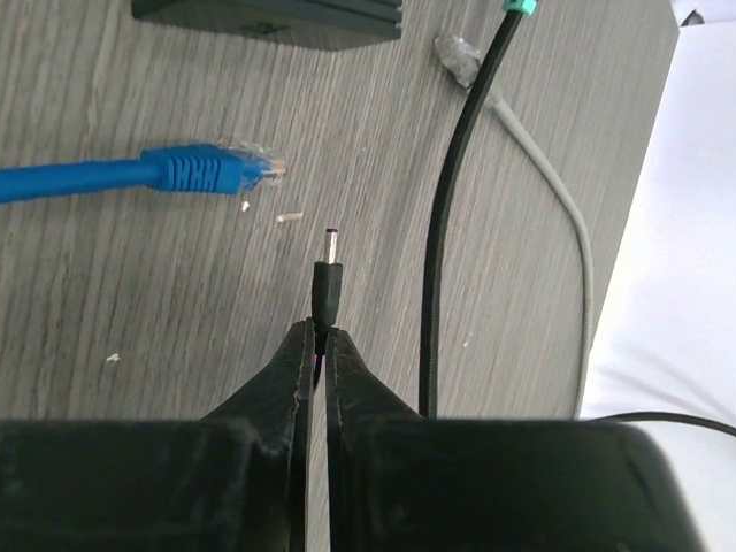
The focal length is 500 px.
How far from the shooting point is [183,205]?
0.131 meters

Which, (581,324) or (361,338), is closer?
(361,338)

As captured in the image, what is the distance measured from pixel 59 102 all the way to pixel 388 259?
0.129 metres

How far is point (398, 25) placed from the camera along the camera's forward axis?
13.8 centimetres

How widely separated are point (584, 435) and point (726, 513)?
47.1 cm

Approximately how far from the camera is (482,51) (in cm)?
22.2

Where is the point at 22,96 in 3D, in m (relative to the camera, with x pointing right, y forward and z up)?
(-0.072, 0.098, 0.038)

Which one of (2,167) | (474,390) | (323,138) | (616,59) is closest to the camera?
(2,167)

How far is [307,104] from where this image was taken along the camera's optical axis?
15.5 centimetres

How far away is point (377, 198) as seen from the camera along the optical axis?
0.190 m

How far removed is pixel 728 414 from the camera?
400mm

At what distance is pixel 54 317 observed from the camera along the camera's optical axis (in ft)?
0.366

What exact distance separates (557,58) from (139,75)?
9.35 inches

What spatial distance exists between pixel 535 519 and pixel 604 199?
398mm

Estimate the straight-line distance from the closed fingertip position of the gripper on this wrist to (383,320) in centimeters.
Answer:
6.4

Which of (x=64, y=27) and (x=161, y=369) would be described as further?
(x=161, y=369)

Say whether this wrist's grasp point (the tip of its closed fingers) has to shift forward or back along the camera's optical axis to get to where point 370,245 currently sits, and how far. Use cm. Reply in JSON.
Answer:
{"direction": "forward", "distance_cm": 4.4}

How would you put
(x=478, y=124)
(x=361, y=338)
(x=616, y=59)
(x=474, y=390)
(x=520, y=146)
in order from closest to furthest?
(x=361, y=338)
(x=478, y=124)
(x=520, y=146)
(x=474, y=390)
(x=616, y=59)

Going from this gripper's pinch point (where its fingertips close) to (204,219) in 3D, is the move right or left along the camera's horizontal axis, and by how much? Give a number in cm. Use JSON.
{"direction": "left", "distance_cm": 3.2}

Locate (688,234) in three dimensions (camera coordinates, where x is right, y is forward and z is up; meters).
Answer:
(0.264, 0.430, 0.035)

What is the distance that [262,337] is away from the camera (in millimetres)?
162

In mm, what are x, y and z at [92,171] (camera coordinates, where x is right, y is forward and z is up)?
(-54, 93, 20)

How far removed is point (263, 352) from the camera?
0.538ft

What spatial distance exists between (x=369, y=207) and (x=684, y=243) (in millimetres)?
356

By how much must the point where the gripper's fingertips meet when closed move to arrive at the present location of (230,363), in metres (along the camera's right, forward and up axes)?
(-0.029, 0.005, -0.010)

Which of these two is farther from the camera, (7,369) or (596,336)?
(596,336)

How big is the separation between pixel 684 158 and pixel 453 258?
1.030ft
